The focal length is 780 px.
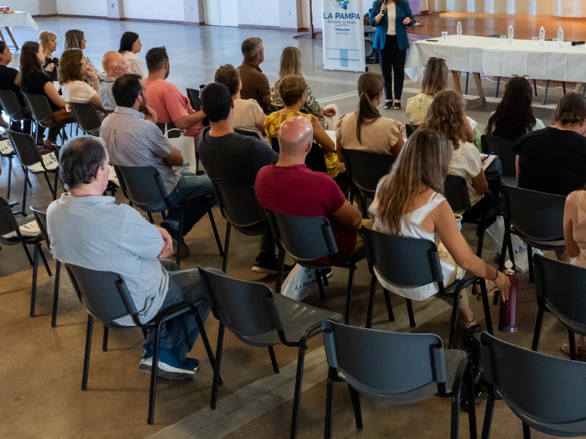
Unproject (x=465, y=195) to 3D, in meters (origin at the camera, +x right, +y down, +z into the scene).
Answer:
(0.92, -0.13, 4.11)

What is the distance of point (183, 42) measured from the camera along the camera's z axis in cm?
1567

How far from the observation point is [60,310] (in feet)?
14.8

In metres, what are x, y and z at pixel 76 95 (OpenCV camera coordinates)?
(-1.87, -1.08, 6.86)

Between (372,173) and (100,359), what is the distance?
6.10 feet

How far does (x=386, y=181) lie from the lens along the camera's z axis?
3360mm

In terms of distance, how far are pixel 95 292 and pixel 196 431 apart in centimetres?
71

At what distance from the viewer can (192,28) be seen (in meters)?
18.4

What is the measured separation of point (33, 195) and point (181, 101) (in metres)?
1.73

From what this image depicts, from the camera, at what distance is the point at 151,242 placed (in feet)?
10.8

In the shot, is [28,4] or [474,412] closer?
[474,412]

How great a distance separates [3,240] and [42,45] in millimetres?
4061

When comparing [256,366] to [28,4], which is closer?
[256,366]

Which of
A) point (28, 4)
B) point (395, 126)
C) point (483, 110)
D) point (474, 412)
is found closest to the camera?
point (474, 412)

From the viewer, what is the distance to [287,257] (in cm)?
508

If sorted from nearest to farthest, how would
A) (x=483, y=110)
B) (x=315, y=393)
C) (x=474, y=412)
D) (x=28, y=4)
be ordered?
(x=474, y=412)
(x=315, y=393)
(x=483, y=110)
(x=28, y=4)

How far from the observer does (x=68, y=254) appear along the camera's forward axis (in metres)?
3.28

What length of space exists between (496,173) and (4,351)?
2.87 metres

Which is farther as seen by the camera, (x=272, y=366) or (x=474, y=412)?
(x=272, y=366)

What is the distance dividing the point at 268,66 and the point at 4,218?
26.8 ft

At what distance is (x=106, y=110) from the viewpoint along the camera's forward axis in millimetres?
6567

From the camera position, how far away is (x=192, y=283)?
3.63m

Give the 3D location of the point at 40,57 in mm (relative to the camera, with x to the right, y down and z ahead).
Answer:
(-2364, -1524, 7443)
